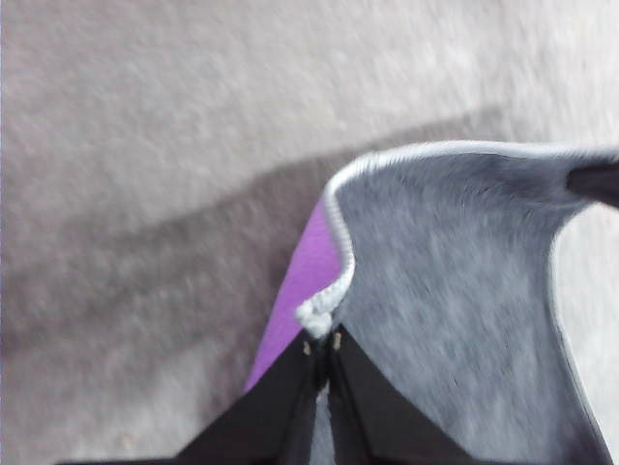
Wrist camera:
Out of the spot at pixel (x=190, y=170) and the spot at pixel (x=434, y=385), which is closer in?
The spot at pixel (x=190, y=170).
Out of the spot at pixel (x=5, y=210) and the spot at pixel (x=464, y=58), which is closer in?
The spot at pixel (x=5, y=210).
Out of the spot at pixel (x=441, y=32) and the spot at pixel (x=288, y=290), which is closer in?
The spot at pixel (x=288, y=290).
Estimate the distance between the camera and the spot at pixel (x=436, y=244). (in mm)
~214mm.
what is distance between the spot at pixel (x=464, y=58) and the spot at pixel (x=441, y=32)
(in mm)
~22mm.
